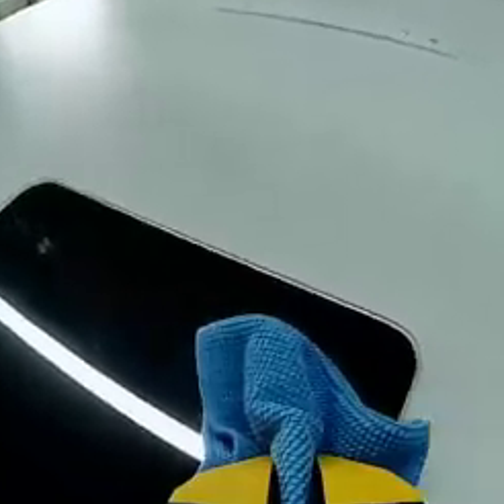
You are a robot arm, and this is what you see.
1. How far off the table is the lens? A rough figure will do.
143 millimeters
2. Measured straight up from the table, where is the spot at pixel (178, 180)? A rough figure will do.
0 millimeters
